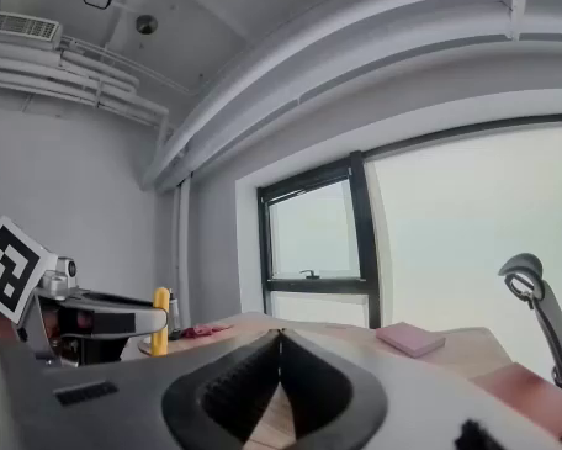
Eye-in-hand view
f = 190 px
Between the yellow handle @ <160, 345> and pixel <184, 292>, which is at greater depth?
pixel <184, 292>
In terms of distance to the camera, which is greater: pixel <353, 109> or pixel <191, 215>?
pixel <191, 215>
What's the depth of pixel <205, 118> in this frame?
106 cm
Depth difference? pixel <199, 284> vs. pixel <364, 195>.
67 cm
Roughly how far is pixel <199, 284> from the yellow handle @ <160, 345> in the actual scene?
188 cm
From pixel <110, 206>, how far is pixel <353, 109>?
235 cm
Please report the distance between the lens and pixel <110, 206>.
156 cm
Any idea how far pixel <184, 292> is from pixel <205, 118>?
153 cm
